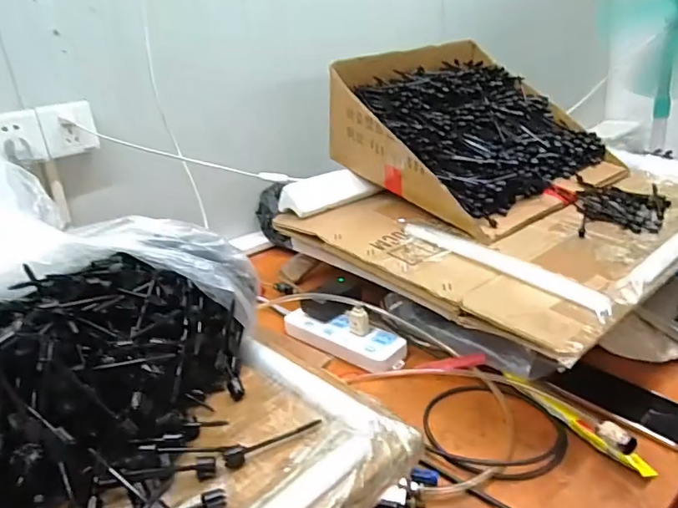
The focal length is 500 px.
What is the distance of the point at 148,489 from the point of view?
0.385 m

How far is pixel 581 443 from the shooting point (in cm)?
57.0

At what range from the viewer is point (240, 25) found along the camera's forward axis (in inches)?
42.29

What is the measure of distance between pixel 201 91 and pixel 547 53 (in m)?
1.803

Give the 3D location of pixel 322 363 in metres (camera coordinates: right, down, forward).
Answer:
(-0.018, 0.124, 0.563)

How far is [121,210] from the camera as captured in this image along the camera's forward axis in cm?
98.8

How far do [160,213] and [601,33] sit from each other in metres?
2.047

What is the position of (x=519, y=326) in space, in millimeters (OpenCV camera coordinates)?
(209, 84, 579)

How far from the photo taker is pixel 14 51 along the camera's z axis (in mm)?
827

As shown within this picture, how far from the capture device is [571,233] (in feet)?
2.514

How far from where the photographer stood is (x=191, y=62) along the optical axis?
0.996 m

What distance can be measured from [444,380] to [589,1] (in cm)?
209.9

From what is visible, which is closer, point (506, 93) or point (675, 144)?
point (506, 93)

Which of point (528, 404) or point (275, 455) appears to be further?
point (528, 404)

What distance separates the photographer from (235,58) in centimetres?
107.6

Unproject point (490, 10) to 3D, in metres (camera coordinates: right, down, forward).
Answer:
(0.663, -1.065, 2.189)

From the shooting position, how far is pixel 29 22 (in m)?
0.827

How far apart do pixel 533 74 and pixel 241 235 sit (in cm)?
175.3

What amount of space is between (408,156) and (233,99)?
459 mm

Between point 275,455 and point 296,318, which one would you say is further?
point 296,318

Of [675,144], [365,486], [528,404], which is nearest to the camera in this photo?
[365,486]

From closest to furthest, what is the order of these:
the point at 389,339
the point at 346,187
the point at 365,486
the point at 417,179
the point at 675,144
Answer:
the point at 365,486, the point at 389,339, the point at 417,179, the point at 346,187, the point at 675,144

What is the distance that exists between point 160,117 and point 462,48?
67.2 centimetres
